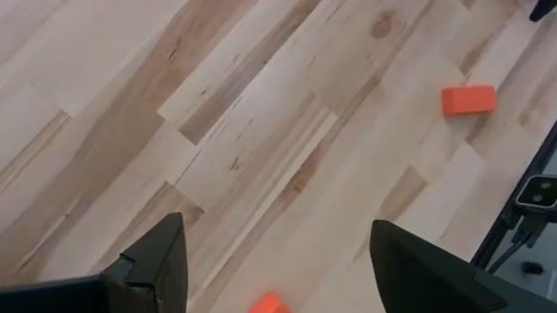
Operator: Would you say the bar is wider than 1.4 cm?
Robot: Yes.
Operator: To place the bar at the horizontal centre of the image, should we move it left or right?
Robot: Left.
